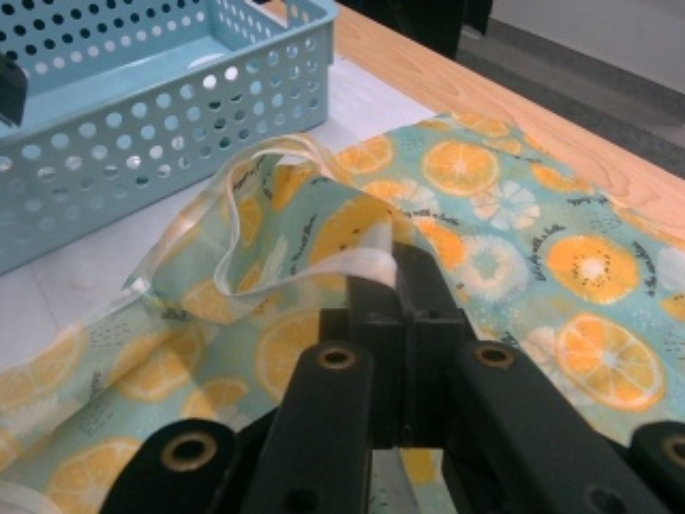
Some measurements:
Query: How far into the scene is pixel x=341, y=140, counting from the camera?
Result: Approximately 0.352 meters
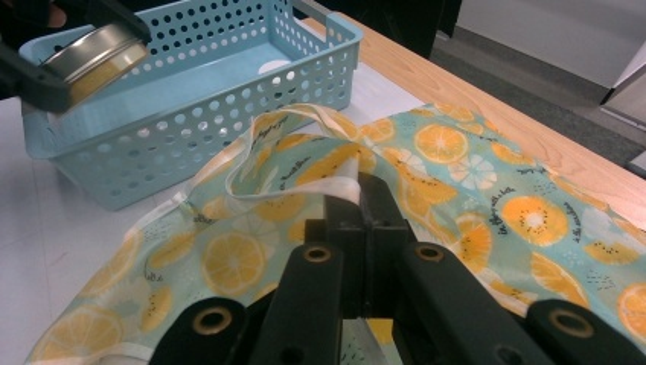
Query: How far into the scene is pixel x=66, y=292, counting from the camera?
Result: Approximately 0.250 meters
